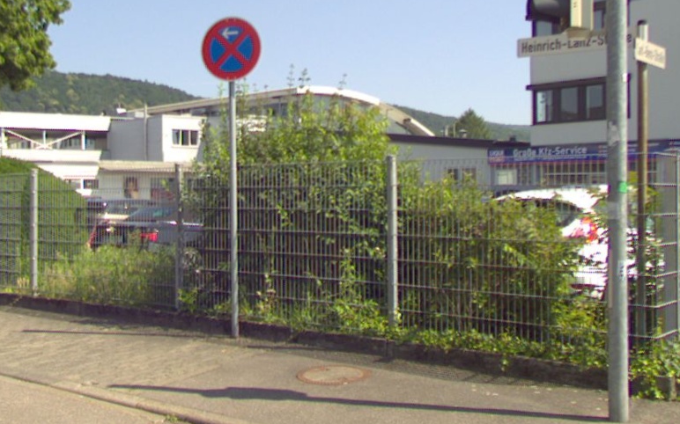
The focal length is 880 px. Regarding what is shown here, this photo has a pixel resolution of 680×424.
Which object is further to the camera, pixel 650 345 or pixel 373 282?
pixel 373 282

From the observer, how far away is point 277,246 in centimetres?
860

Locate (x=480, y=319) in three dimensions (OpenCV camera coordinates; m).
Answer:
(1.05, 0.81, 7.16)

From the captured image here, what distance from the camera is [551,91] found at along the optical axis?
45.5m

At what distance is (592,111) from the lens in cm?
4970

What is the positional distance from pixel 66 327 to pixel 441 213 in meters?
4.11

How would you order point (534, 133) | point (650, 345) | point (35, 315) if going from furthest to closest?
point (534, 133) > point (35, 315) > point (650, 345)

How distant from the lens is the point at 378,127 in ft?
29.1

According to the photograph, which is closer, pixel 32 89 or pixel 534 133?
pixel 32 89

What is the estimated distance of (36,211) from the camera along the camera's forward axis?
476 inches

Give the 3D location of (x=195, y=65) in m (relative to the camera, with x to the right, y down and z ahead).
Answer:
(-1.36, -1.34, 8.12)

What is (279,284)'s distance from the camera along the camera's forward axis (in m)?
8.67

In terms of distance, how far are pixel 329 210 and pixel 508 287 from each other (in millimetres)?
1694

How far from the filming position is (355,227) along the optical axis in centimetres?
822

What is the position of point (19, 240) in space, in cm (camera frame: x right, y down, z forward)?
(-448, 40, 1182)

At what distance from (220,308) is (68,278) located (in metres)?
2.24

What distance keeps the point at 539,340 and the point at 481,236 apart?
3.15 feet

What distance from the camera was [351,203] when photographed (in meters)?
8.39

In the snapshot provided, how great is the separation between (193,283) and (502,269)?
3051 mm

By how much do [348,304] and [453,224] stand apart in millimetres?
1405

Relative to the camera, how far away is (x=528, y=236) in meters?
7.92

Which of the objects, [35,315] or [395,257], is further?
[35,315]

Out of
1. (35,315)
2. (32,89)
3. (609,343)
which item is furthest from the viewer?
(32,89)
